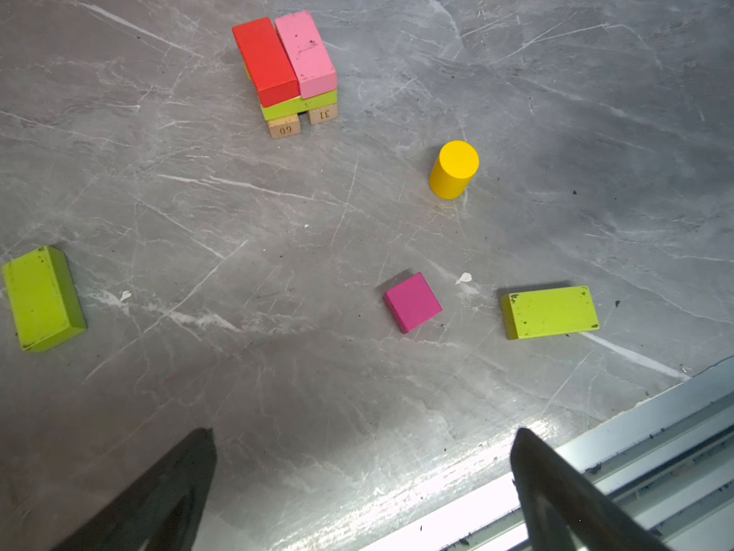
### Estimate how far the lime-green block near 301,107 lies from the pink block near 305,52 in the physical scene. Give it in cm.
The segment joining the pink block near 305,52 and the lime-green block near 301,107 has a length of 3.5 cm.

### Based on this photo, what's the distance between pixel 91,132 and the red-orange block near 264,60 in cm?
Pixel 91,132 and the red-orange block near 264,60 are 16.0 cm apart.

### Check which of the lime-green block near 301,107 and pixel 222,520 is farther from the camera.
Between the lime-green block near 301,107 and pixel 222,520, the greater distance from the camera belongs to the lime-green block near 301,107.

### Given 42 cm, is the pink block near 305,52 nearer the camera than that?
yes

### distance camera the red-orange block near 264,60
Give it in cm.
The red-orange block near 264,60 appears at a camera distance of 22.2 cm.

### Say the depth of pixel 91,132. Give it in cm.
In this image, the depth of pixel 91,132 is roughly 24.9 cm.

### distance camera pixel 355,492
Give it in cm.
Measured from the camera, pixel 355,492 is 19.9 cm away.

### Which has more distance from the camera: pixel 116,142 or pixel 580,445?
Of pixel 580,445 and pixel 116,142, the one sitting further away is pixel 116,142.

